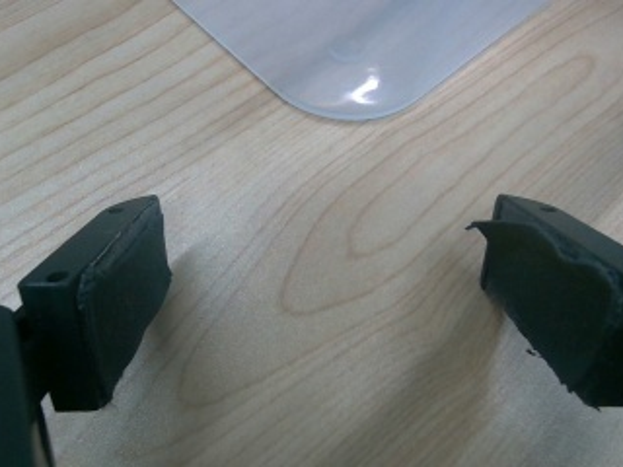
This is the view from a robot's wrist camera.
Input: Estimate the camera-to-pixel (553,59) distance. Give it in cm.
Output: 13.9cm
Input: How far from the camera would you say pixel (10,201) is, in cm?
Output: 10.9cm
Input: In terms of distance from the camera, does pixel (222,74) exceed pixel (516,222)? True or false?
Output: True
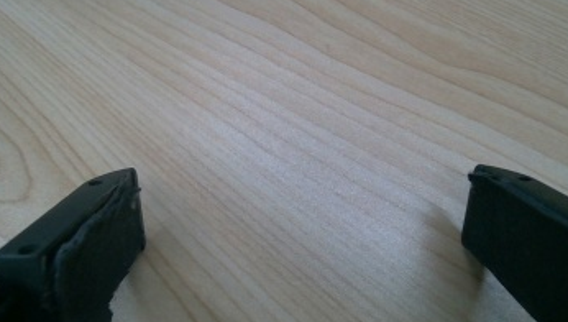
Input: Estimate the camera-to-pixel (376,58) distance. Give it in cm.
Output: 13.1cm
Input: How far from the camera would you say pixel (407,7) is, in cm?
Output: 14.4cm
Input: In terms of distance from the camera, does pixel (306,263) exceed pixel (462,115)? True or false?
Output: False
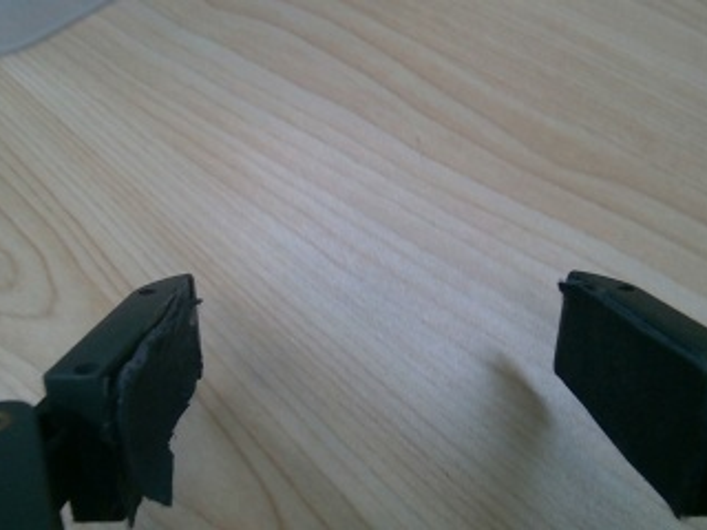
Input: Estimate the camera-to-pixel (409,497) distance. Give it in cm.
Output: 10.1cm
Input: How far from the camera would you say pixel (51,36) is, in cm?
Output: 16.3cm
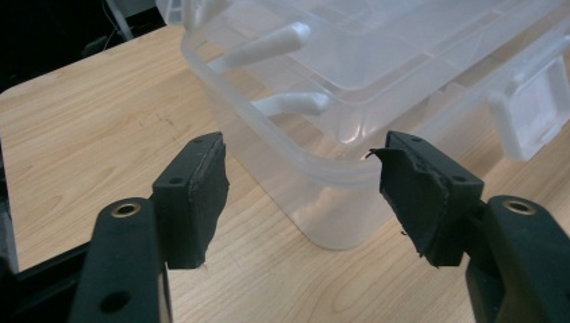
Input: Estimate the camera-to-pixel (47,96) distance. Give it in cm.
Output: 36.8cm
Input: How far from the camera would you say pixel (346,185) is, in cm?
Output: 14.2cm
